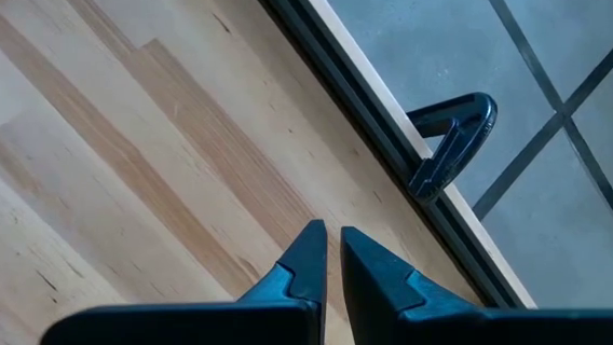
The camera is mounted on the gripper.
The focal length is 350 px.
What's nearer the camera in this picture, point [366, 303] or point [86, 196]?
Pretty sure it's point [366, 303].
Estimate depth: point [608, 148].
I'd estimate 170.1 cm.
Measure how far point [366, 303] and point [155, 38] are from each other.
Around 20.7 cm, point to point.
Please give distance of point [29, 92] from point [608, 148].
Roughly 222.1 cm.
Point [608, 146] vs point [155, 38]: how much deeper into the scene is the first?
About 148.5 cm further away.
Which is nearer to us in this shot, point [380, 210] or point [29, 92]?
Point [29, 92] is nearer the lens.
